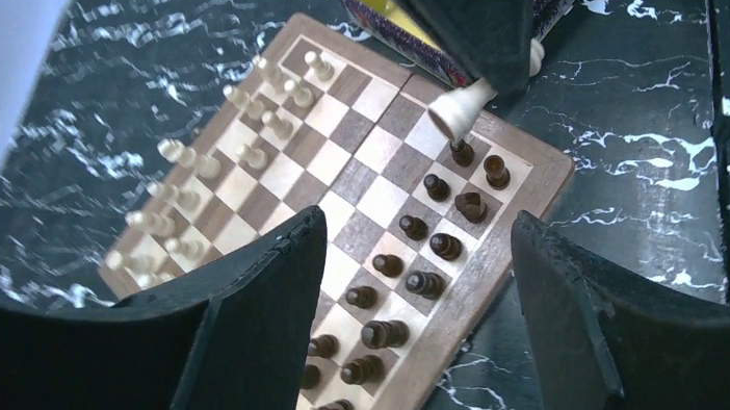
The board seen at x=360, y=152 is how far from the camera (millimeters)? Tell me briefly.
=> Approximately 349 mm.
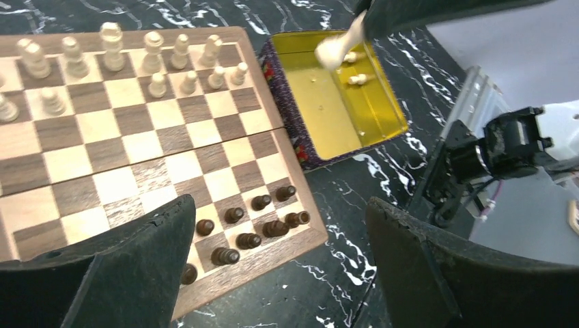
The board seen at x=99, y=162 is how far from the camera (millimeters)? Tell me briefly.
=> Approximately 261 mm.
